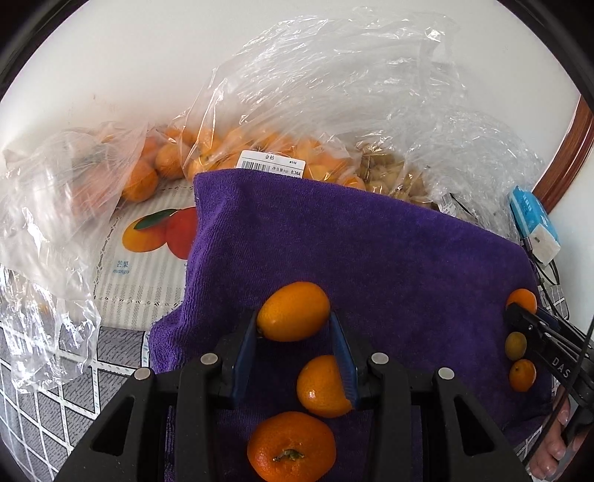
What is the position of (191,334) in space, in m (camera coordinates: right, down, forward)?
(-0.046, 0.036, 0.093)

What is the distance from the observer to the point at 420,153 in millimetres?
189

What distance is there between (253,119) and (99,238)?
17.4 centimetres

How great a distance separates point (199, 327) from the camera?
3.84 inches

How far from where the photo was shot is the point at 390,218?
0.164m

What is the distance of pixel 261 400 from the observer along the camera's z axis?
4.09 inches

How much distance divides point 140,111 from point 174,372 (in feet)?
0.940

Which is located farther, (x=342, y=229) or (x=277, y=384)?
(x=342, y=229)

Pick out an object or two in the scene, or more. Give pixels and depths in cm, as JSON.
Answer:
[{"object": "oval orange fruit", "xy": [293, 312], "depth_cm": 10.7}, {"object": "purple towel", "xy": [371, 241], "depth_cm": 16.9}, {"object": "mango-print mat", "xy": [149, 260], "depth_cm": 15.0}]

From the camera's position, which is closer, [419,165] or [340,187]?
[340,187]

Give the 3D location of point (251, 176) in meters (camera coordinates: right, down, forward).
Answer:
(-0.029, -0.056, 0.150)

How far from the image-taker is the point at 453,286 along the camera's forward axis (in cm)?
16.3

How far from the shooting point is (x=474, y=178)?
21.7cm

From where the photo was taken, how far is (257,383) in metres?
0.108

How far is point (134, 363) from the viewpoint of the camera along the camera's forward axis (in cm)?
10.3

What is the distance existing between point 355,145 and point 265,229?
5.27 inches

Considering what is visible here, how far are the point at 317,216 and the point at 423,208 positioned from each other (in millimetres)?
92

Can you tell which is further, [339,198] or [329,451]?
[339,198]
